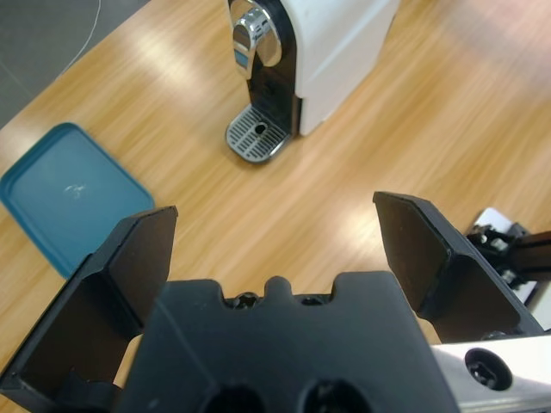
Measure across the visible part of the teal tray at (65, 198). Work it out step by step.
Actual size ≈ 17.3 cm
Edge pixels: (24, 232), (113, 159)
Size in the image = √((113 - 24)² + (232 - 159)²) = 115 px
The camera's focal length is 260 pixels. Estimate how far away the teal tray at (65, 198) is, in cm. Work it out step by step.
Distance = focal length · actual size / size in the image = 260 · 17.3 / 115 = 39.1 cm
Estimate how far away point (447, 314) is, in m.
0.085
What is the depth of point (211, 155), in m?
0.408
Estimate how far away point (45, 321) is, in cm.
6.1
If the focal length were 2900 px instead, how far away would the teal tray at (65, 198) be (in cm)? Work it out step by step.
Distance = focal length · actual size / size in the image = 2900 · 17.3 / 115 = 436.3 cm
